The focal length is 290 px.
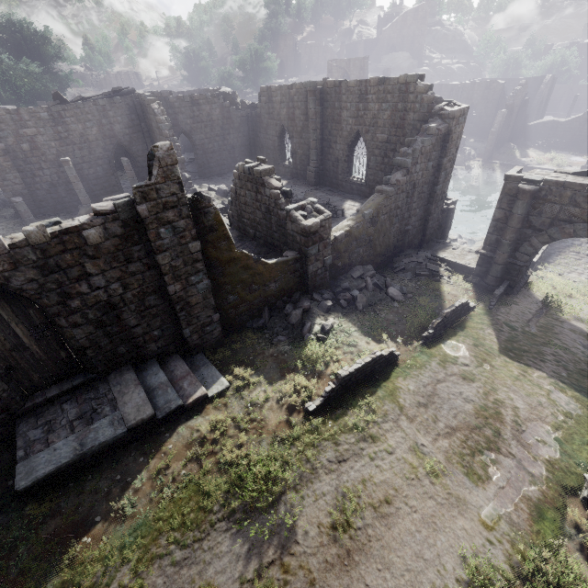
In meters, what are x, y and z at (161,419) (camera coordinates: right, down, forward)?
(-3.83, 3.62, 8.48)

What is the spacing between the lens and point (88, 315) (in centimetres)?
829

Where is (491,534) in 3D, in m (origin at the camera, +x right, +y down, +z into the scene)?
(4.24, 5.15, 6.30)

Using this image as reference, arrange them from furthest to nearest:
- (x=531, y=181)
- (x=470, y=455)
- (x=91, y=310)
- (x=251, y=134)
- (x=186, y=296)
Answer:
1. (x=251, y=134)
2. (x=531, y=181)
3. (x=186, y=296)
4. (x=91, y=310)
5. (x=470, y=455)

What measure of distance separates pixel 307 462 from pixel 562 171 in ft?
53.9

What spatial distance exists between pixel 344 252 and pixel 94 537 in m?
12.7

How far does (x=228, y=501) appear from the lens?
22.5 feet

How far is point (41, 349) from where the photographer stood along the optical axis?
27.0 ft

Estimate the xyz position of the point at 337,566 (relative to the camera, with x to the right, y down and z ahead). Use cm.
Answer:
(87, 545, 588)

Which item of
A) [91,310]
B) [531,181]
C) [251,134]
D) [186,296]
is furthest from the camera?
[251,134]

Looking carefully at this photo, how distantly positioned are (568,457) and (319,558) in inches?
274

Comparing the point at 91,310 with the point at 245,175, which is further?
the point at 245,175

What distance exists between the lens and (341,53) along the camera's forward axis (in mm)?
75688

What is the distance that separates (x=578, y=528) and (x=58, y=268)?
1356cm

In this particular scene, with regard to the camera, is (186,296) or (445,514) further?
(186,296)

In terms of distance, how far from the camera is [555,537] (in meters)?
6.34

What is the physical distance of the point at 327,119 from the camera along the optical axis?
2100cm

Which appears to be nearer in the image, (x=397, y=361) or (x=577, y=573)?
(x=577, y=573)

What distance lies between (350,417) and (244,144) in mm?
28274

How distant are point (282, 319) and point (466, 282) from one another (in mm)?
10694

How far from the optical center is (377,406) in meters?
8.89

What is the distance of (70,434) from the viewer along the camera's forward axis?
25.9ft

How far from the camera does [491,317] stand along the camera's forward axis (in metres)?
12.8
